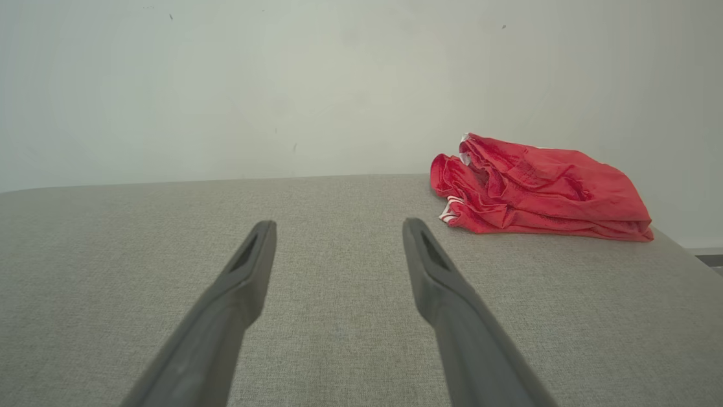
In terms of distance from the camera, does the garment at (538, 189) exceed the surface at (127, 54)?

No

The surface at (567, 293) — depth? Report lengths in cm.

~26.9 cm

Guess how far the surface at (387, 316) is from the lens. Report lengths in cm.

~24.8 cm

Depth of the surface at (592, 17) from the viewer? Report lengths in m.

~0.551 m

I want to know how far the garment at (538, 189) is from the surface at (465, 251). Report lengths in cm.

~10.3 cm

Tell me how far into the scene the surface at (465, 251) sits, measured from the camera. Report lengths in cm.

~31.6 cm

